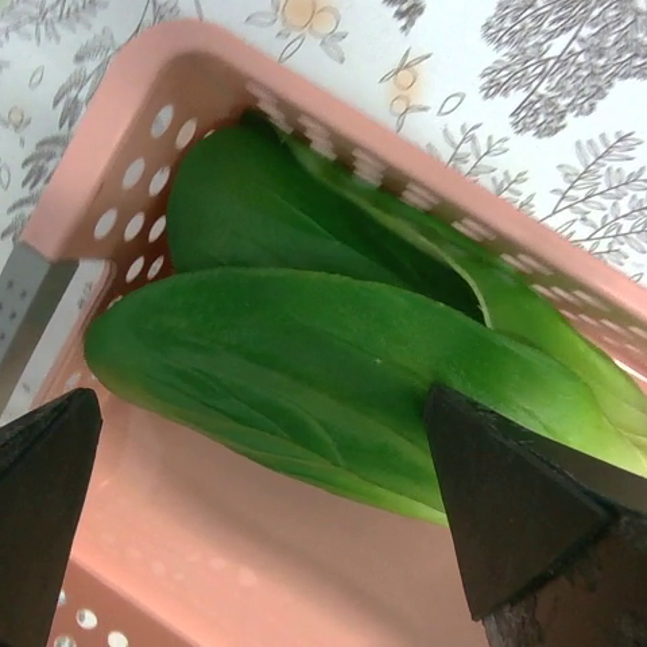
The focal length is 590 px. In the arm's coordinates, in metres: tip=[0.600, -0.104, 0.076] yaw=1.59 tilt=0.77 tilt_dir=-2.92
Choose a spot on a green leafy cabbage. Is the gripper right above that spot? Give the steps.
Green leafy cabbage: pixel (293, 365)
Going straight down, the gripper lands at: (261, 401)
Gap right in the image ≈ 0.009 m
Gap up in the image ≈ 0.010 m
Image right, in the arm's axes = (cos(yaw), sin(yaw)) = (cos(1.59), sin(1.59)) = (-0.019, 1.000)
Image up, in the arm's axes = (-sin(yaw), cos(yaw)) = (-1.000, -0.019)
Move = gap right * image right + gap up * image up = 0.009 * (-0.019, 1.000) + 0.010 * (-1.000, -0.019) = (-0.010, 0.009) m
Target = tip + move = (0.600, -0.104) + (-0.010, 0.009) = (0.590, -0.095) m
Distance to move = sqrt((-0.010)^2 + 0.009^2) = 0.013 m
Lined up (within 0.02 m)? 0.013 < 0.02, so yes
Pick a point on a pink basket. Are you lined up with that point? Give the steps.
Pink basket: pixel (227, 553)
Going straight down, the gripper lands at: (261, 401)
Gap right in the image ≈ -0.029 m
Gap up in the image ≈ -0.080 m
Image right, in the arm's axes = (cos(yaw), sin(yaw)) = (cos(1.59), sin(1.59)) = (-0.019, 1.000)
Image up, in the arm's axes = (-sin(yaw), cos(yaw)) = (-1.000, -0.019)
Move = gap right * image right + gap up * image up = -0.029 * (-0.019, 1.000) + (-0.080) * (-1.000, -0.019) = (0.081, -0.027) m
Target = tip + move = (0.600, -0.104) + (0.081, -0.027) = (0.681, -0.131) m
Distance to move = sqrt(0.081^2 + (-0.027)^2) = 0.085 m
Lined up (within 0.02 m)? 0.085 >= 0.02, so no
